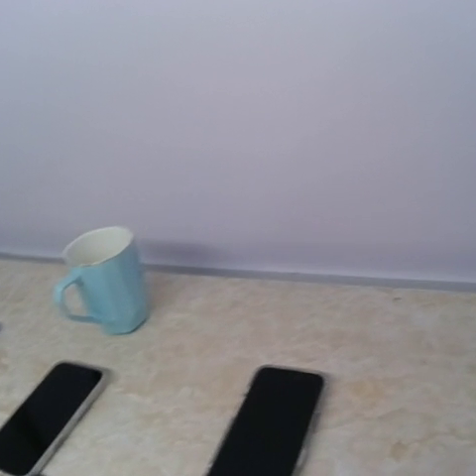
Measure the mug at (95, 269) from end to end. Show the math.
Real span ~ 12.3 cm
Opposite edges: (89, 231), (106, 333)
Span in pixels = sqrt((106 - 89)**2 + (333 - 231)**2) = 103 px
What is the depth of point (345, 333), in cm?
55.0
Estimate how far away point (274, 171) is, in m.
0.615
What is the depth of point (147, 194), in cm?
68.3
